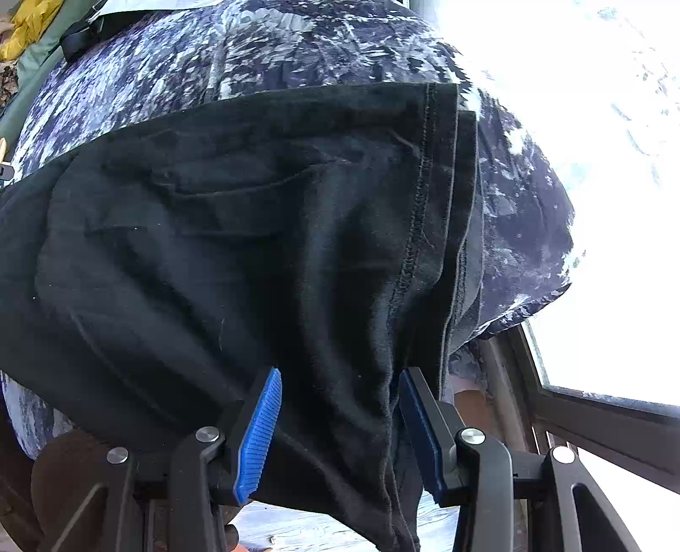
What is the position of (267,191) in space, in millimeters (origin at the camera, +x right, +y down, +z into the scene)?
(-42, -50, 147)

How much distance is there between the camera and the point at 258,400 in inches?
3.36

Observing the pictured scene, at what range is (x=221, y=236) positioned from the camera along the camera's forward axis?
0.490ft

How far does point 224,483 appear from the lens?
1.99 inches

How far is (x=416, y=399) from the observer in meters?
0.09

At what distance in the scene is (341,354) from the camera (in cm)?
12.7

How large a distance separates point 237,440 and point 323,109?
0.16 meters

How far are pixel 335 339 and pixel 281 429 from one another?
5.9 centimetres

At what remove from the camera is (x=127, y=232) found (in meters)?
0.14

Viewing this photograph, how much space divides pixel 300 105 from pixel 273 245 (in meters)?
0.09

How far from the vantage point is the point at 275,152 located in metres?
0.15

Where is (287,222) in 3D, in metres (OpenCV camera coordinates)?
(-0.029, -0.031, 0.143)

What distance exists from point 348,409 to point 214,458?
0.07 meters

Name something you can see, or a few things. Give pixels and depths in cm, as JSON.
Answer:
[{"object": "black cotton garment", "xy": [238, 238], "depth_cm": 14.9}]

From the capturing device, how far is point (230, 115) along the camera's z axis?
140 mm

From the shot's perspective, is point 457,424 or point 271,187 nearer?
point 457,424
